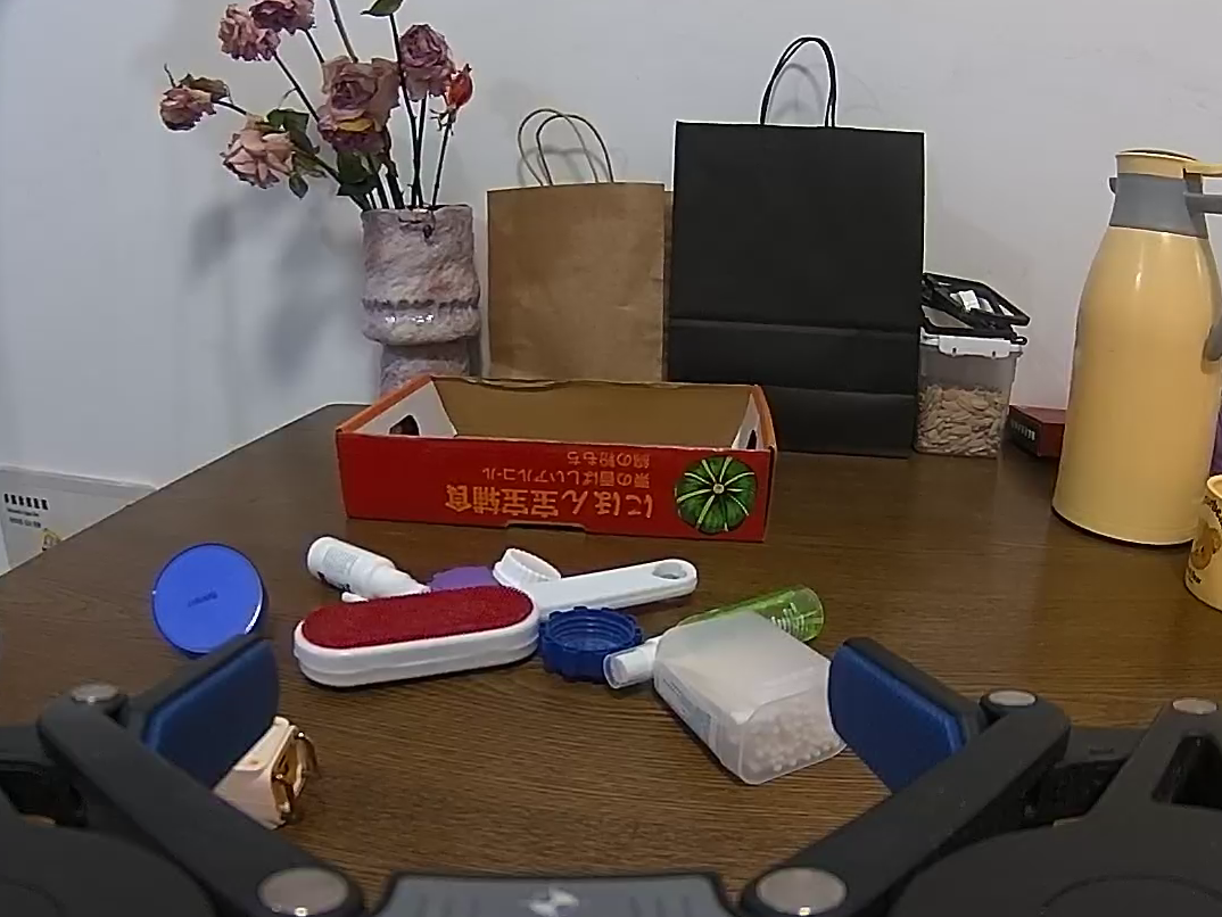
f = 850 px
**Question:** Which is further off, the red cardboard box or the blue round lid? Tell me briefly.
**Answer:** That's the red cardboard box.

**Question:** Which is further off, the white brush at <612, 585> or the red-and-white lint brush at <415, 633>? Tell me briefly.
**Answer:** That's the white brush.

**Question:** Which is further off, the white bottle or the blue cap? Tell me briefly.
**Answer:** That's the white bottle.

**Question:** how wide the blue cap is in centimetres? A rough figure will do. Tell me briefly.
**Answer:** Just about 5 cm.

